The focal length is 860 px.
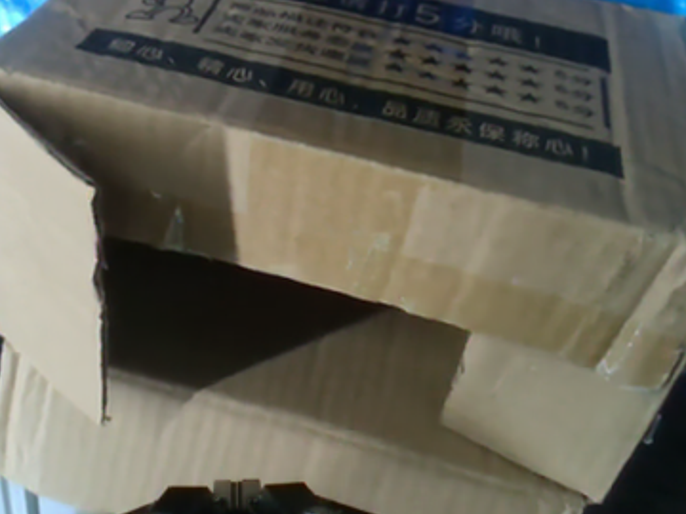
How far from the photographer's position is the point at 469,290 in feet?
0.81

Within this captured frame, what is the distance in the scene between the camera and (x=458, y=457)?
0.29m

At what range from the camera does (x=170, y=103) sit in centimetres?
22.3

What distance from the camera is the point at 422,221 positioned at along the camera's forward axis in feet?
0.76

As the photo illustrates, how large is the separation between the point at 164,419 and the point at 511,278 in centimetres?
12.8

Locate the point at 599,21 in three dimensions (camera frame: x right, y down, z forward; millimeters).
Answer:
(87, -81, 309)

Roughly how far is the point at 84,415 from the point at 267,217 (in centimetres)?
10.9

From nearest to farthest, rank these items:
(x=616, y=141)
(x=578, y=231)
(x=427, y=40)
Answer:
(x=578, y=231), (x=616, y=141), (x=427, y=40)

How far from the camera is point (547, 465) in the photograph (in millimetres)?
288

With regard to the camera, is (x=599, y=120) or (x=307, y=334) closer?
(x=599, y=120)

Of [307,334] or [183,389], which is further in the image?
[307,334]

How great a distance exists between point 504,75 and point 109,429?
0.575 feet

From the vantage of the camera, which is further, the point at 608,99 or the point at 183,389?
the point at 183,389

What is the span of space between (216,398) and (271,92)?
11.0 centimetres

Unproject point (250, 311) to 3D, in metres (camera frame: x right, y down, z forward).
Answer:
(-0.035, 0.020, 0.322)

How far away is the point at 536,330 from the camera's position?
25.1 centimetres

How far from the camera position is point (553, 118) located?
0.830 feet

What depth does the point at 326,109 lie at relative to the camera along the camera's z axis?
0.24 m

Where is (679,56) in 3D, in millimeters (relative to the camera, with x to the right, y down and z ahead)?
(111, -67, 301)

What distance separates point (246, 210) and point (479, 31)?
10.4 centimetres

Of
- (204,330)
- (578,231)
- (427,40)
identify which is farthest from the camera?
(204,330)

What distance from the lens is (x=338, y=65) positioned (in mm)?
256

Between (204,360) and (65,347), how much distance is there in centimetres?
5.6
